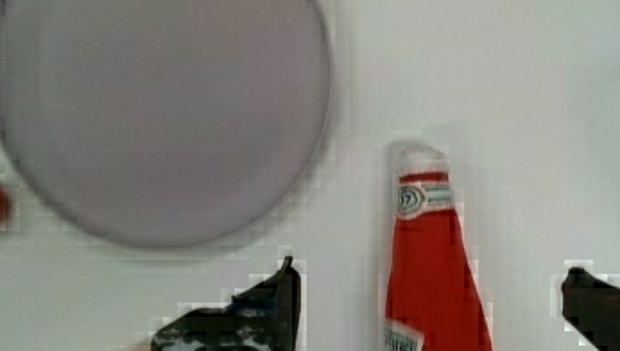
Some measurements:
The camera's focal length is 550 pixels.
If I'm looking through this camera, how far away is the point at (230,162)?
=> around 36.5 cm
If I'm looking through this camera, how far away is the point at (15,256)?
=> around 38.1 cm
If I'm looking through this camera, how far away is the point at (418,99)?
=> around 37.6 cm
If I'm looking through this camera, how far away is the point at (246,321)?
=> around 11.8 cm
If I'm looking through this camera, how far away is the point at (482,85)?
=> around 37.6 cm
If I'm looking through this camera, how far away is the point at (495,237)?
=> around 38.5 cm
